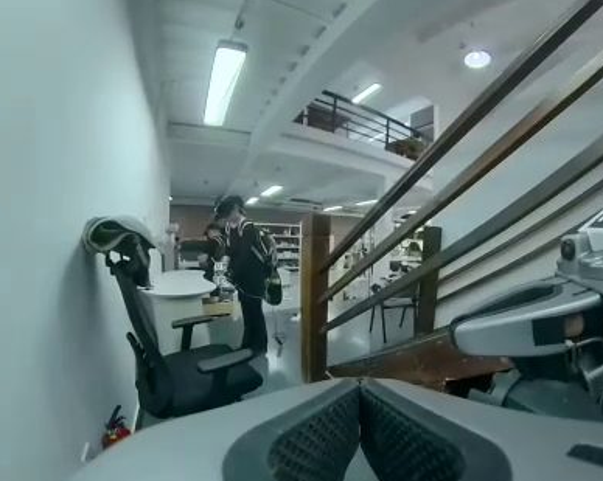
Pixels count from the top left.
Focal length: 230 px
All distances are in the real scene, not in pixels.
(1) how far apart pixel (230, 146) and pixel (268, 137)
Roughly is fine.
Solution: roughly 63 cm
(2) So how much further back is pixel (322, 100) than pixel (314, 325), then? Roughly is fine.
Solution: roughly 200 cm
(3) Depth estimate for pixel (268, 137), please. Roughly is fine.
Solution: roughly 308 cm
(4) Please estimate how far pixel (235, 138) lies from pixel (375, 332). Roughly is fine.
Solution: roughly 328 cm
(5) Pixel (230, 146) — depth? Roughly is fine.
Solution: roughly 336 cm
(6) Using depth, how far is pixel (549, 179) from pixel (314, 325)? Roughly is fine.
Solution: roughly 155 cm
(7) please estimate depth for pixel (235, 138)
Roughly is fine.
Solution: roughly 336 cm
